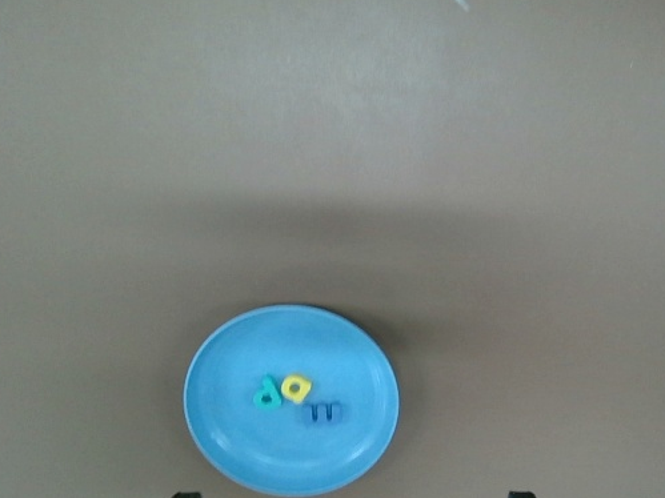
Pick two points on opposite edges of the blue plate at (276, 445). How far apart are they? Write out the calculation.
Actual span ≈ 19.6 cm
Edges: (184, 400), (397, 400)
Span in the image = 397 − 184 = 213 px
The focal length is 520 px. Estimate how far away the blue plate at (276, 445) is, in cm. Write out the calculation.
Distance = focal length × actual span ÷ span in the image = 520 × 19.6 ÷ 213 = 47.8 cm
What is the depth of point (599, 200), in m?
0.46
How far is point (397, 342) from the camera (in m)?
0.49
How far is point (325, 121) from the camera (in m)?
0.43
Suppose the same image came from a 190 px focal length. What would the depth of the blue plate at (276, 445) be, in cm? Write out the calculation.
Distance = focal length × actual span ÷ span in the image = 190 × 19.6 ÷ 213 = 17.5 cm
